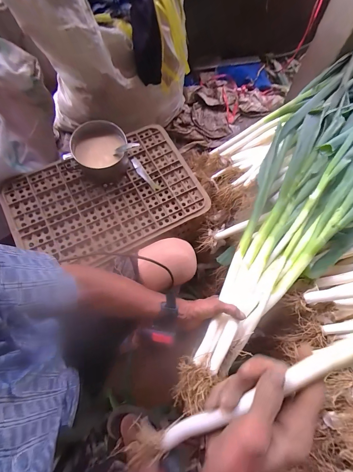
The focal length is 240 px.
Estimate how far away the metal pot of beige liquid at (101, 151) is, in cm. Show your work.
Edge pixels: (101, 120), (101, 184)
Physical size ≈ 17.8 cm
Size in the image = 184 - 120 = 64 px
Distance from the camera = focal length · physical size / size in the image = 240 · 17.8 / 64 = 66.8 cm
